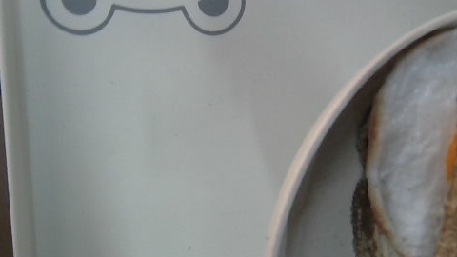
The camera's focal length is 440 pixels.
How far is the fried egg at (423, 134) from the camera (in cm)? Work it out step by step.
Physical span ≈ 3.5 cm
Opposite edges: (371, 114), (455, 147)
Span in pixels = √((455 − 371)² + (147 − 114)²) = 90 px
Depth = focal length × physical span / span in pixels = 440 × 3.5 / 90 = 17.1 cm
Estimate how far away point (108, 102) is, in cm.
21.4
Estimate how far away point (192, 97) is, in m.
0.223
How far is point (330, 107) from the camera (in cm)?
17.0
